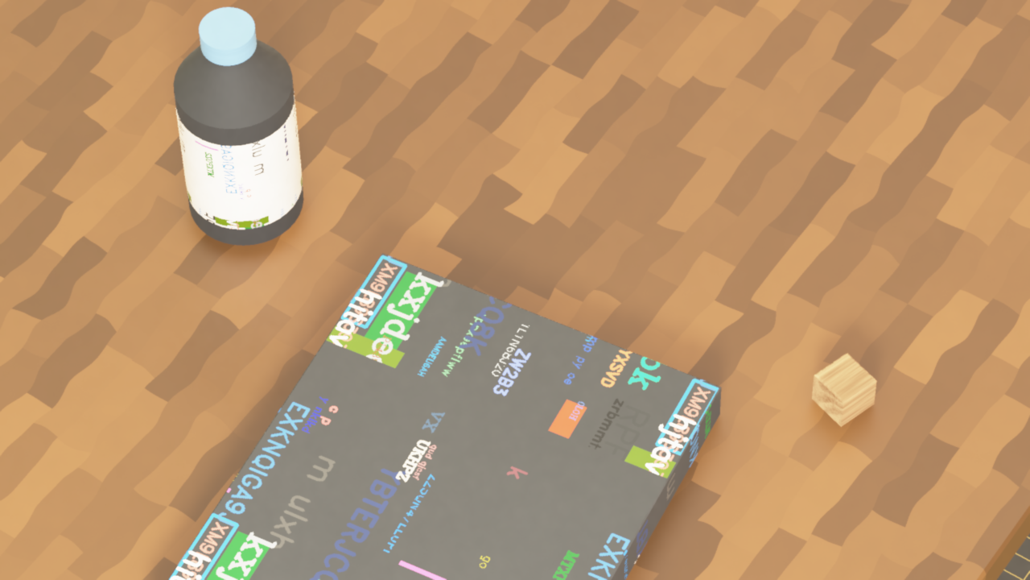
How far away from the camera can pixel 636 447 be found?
6.482ft

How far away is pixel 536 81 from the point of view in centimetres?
216.4

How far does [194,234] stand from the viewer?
2099mm

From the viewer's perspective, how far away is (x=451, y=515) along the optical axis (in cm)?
195.1

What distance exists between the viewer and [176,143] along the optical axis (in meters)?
2.139

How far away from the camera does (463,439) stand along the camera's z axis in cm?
198.0

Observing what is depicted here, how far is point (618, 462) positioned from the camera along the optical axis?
6.463 ft

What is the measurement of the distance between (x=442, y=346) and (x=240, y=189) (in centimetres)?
14.6

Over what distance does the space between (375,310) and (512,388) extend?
91 millimetres

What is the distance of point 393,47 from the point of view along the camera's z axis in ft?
7.154

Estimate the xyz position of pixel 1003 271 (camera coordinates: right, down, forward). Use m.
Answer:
(0.272, -0.010, 2.076)

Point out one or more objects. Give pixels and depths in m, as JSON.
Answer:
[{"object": "block", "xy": [844, 389], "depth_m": 2.000}]

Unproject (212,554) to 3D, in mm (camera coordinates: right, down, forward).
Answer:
(-157, 137, 1939)

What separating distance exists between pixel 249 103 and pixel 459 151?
0.550ft

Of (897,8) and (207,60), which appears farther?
(897,8)

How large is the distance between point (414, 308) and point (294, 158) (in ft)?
0.368

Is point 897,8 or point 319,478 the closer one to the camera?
point 319,478
